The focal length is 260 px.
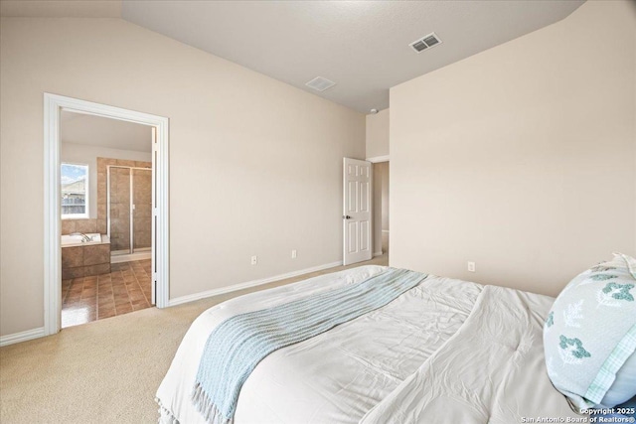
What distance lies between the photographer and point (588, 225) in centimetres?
243

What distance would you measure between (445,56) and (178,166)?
341cm

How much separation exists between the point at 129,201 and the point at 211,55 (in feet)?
13.3

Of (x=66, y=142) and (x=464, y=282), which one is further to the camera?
(x=66, y=142)

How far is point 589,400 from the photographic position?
702 millimetres

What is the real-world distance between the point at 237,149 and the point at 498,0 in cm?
306

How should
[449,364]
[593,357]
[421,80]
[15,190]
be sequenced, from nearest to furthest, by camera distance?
1. [593,357]
2. [449,364]
3. [15,190]
4. [421,80]

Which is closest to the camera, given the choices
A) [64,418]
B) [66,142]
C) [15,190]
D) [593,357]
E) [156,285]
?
[593,357]

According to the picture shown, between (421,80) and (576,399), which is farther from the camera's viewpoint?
(421,80)

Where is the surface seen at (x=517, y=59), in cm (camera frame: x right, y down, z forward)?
(216, -166, 283)

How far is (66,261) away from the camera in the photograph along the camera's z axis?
12.6 feet

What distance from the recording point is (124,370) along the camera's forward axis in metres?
1.83

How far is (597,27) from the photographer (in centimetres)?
237

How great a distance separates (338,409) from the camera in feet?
2.33

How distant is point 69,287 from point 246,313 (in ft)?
12.6

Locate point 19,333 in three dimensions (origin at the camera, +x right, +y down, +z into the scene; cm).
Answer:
(-249, 101, 218)

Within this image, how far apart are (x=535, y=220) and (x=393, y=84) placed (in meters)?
2.56

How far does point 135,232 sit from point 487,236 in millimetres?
6461

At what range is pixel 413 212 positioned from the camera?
3.69 m

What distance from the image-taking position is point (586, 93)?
2.44 m

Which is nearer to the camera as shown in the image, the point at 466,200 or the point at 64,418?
the point at 64,418

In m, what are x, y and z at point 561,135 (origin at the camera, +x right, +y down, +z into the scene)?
(2.41, -0.75, 2.57)

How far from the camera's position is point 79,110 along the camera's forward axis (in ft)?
7.97
